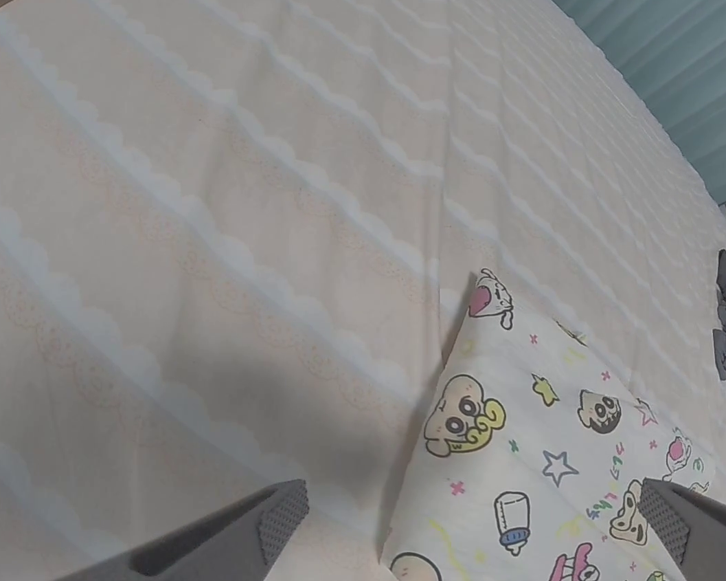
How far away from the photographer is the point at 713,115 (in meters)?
0.88

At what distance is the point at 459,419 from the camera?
178mm

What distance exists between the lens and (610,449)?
7.20 inches

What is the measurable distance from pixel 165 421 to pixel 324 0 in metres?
0.41

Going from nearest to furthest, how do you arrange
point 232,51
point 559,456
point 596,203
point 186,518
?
point 186,518
point 559,456
point 232,51
point 596,203

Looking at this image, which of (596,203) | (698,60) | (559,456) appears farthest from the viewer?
(698,60)

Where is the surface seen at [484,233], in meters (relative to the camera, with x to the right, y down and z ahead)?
(0.099, -0.049, 0.284)

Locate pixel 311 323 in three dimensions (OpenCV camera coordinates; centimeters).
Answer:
(-2.9, 1.8, 20.5)

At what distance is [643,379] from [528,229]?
221 millimetres

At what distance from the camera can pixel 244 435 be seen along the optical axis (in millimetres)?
170

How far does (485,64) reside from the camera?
16.23 inches

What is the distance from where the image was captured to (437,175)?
0.938 feet

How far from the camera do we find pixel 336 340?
206mm

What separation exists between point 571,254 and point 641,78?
1311mm

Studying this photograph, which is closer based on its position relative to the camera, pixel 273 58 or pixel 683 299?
pixel 273 58

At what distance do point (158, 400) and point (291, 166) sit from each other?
0.16 meters

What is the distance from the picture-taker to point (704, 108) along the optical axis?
0.89 m

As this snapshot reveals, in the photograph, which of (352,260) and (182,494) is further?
(352,260)

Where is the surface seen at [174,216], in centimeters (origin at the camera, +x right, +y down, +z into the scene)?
(-10.8, -4.1, 19.8)

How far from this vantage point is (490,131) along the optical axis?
349 millimetres

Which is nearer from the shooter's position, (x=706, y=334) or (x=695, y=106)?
(x=706, y=334)

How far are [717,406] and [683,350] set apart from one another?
14.4 centimetres

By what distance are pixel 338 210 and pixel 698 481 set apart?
1.231 feet
